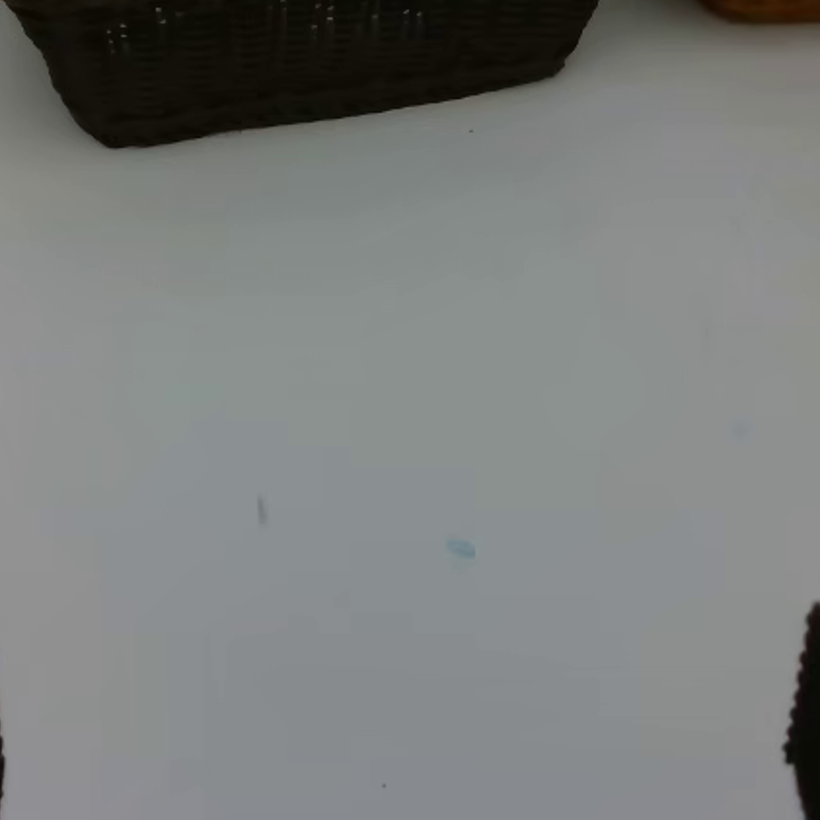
**Question:** In the wrist cam view, is the dark basket @ 295,32 up or down from where the gripper points, and by how much?
**Answer:** 0.7 centimetres up.

**Question:** Along the direction of approach, how far does the dark basket @ 295,32 lie ahead of the tips?
**Answer:** 40.9 centimetres.

**Question:** What's the lateral misalignment of the dark basket @ 295,32 relative to the jaws?
**Answer:** 2.9 centimetres to the left.

